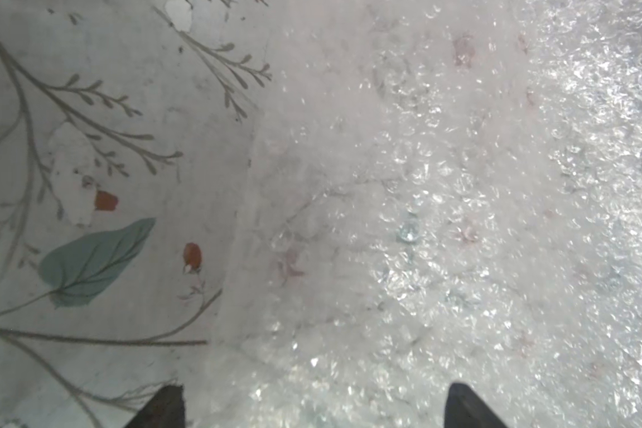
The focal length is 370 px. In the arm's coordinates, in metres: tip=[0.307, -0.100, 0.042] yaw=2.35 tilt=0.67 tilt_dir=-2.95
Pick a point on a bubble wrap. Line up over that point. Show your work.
Bubble wrap: at (492, 212)
Where the gripper would land: (286, 356)
Error right in the image ≈ 0.097 m
Error up in the image ≈ 0.047 m
Image right, in the arm's axes = (cos(yaw), sin(yaw)) = (cos(2.35), sin(2.35)) = (-0.703, 0.711)
Image up, in the arm's axes = (-sin(yaw), cos(yaw)) = (-0.711, -0.703)
Move = error right × image right + error up × image up = 0.097 × (-0.703, 0.711) + 0.047 × (-0.711, -0.703) = (-0.102, 0.036) m
Goal = tip + move = (0.307, -0.100) + (-0.102, 0.036) = (0.205, -0.064) m
Length of the move = √((-0.102)² + 0.036²) = 0.108 m
Lined up before the move (within 0.02 m)? 0.108 ≥ 0.02, so no
